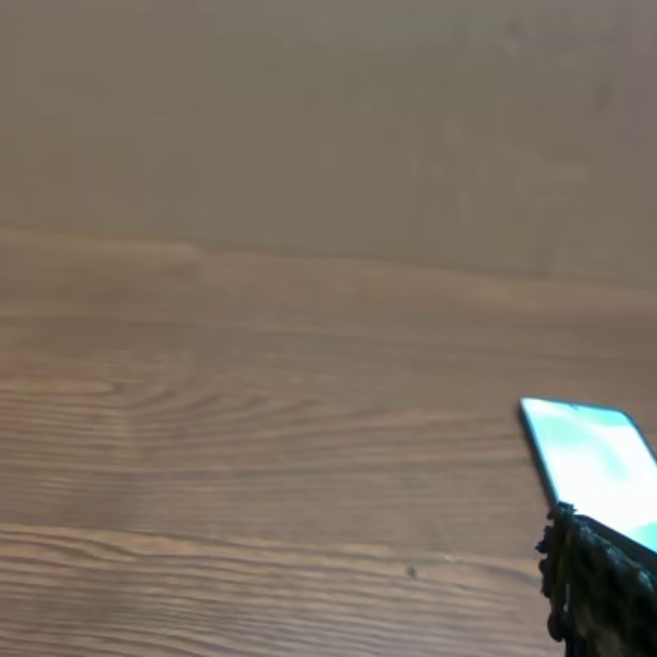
> How far is the phone at pixel x=603, y=473 from my fingertips? Round it.
approx. 34 cm
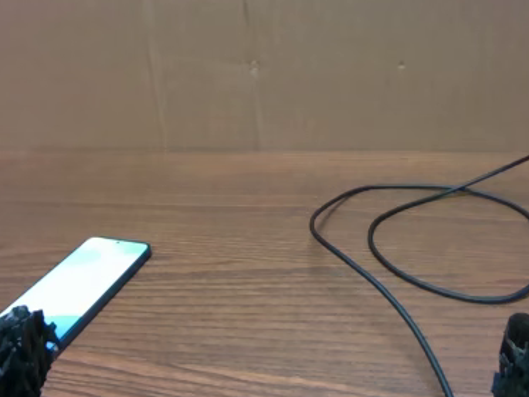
> How far is the phone at pixel x=76, y=289 from my fingertips? Round it.
approx. 35 cm
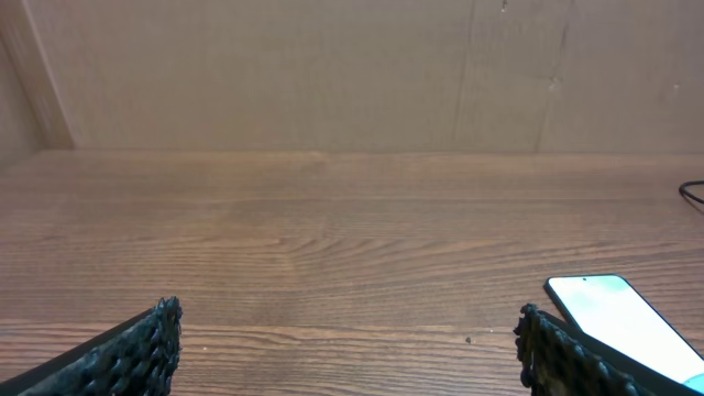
> How far is the phone at pixel x=600, y=303 from my fingertips? Round it.
approx. 31 cm
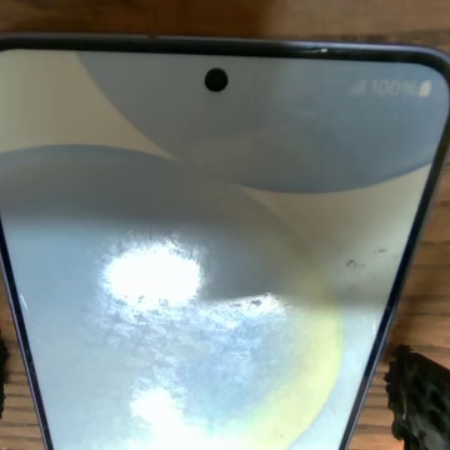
> How far is the phone at pixel x=209, y=169 from my fingertips? Round it.
approx. 5 cm
